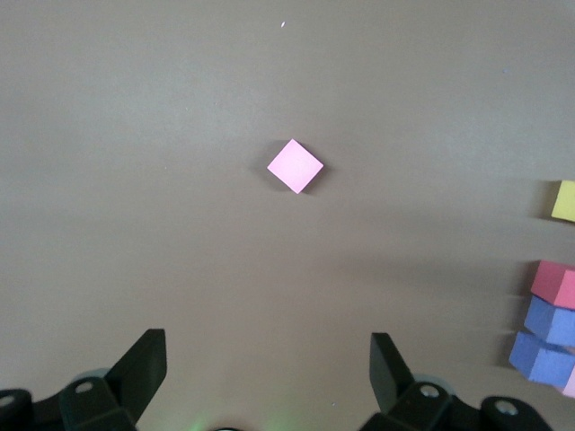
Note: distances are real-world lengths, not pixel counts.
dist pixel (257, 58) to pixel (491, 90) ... 15.0 in.
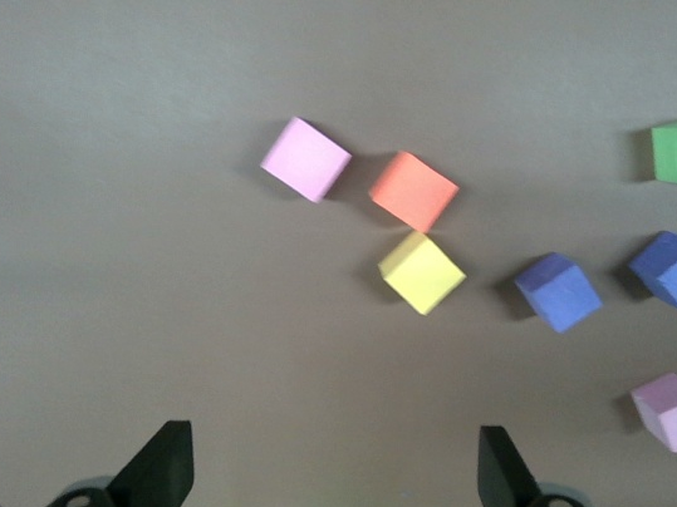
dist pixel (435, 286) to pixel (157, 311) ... 12.7 in.
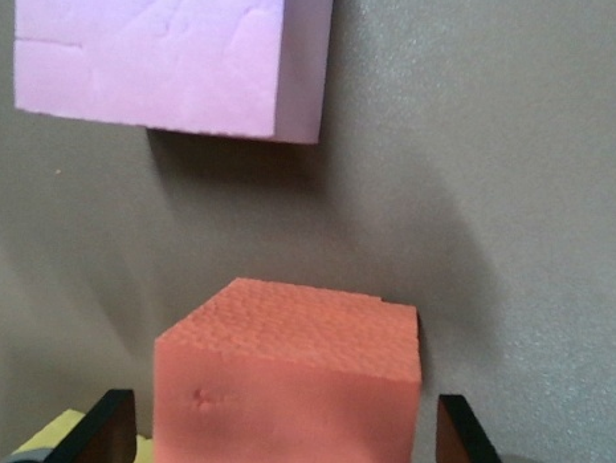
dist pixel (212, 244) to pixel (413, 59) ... 3.4 in.
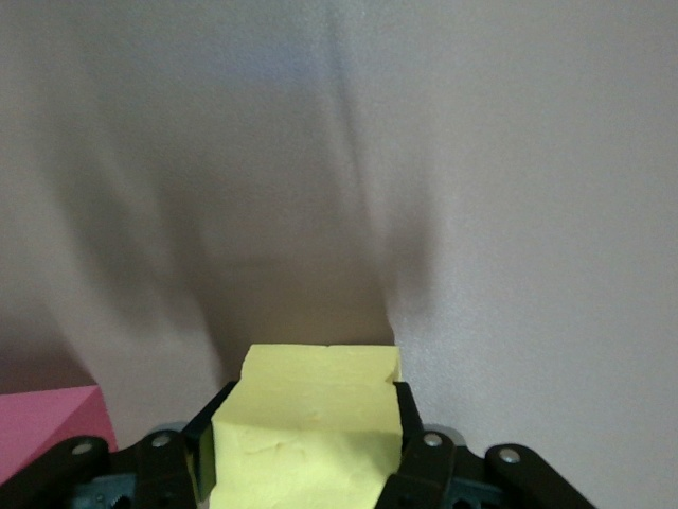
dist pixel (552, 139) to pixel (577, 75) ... 0.9 in.
